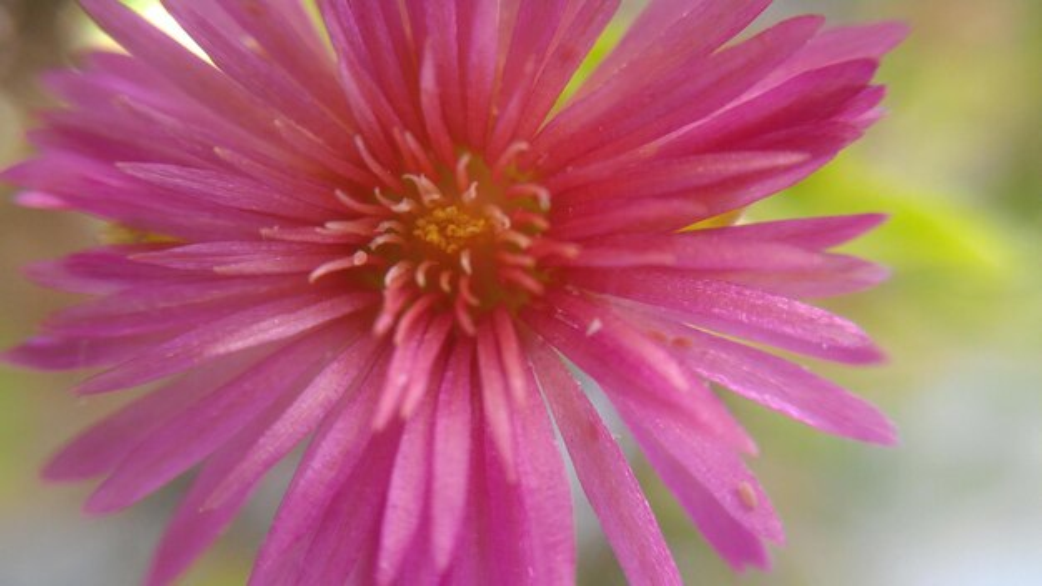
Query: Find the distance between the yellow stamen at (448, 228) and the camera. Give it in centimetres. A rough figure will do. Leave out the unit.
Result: 5
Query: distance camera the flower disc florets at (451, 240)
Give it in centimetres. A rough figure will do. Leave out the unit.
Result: 5
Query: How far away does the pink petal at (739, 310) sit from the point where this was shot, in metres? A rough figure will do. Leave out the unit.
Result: 0.04
